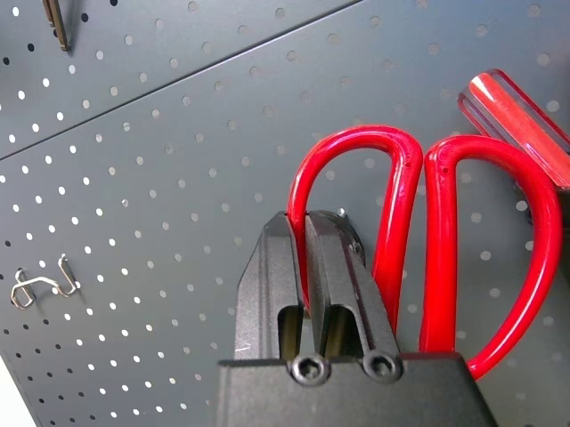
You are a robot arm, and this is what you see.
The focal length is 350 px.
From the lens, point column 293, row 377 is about 0.061 meters away.
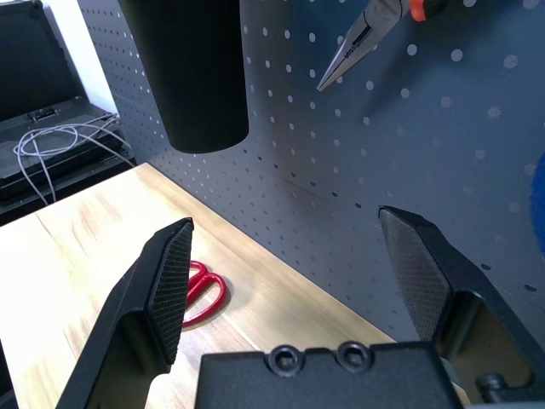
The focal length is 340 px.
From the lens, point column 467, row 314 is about 0.081 meters away.
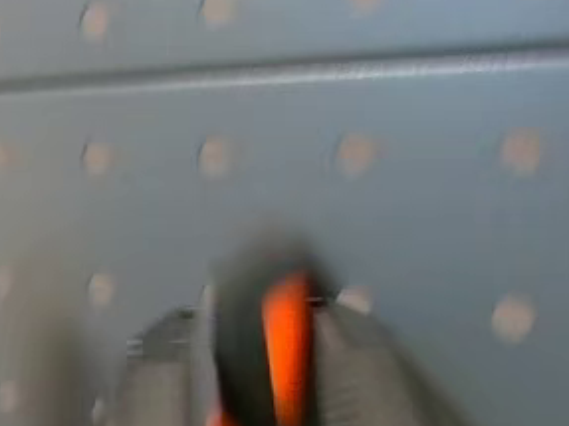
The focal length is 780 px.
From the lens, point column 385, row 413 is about 0.099 meters away.
